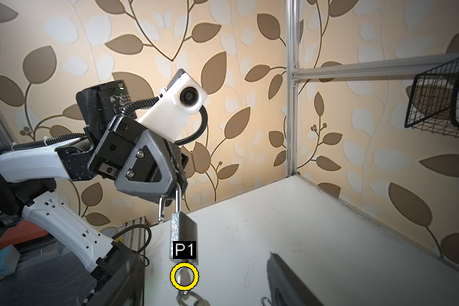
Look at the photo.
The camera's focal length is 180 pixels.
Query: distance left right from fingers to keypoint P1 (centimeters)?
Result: left by 0.8 cm
